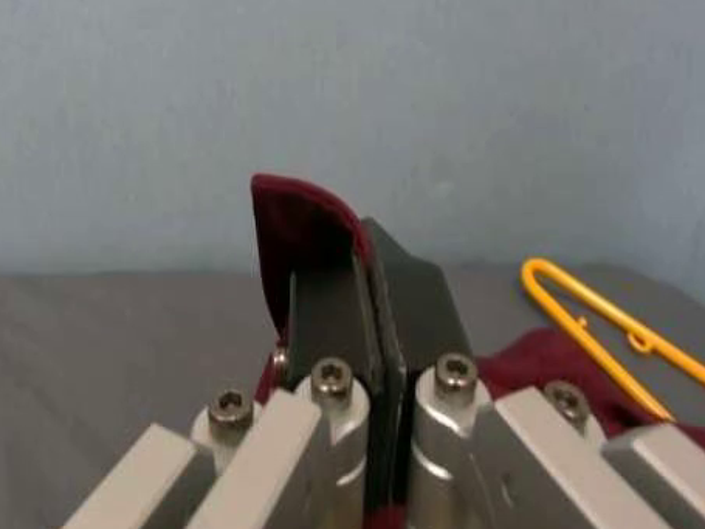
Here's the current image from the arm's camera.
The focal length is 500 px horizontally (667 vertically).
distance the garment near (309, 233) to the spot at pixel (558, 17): 15.7 inches
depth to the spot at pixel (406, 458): 4.2 inches
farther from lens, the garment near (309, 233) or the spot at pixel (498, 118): The spot at pixel (498, 118)
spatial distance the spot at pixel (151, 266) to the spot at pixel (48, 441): 7.6 inches
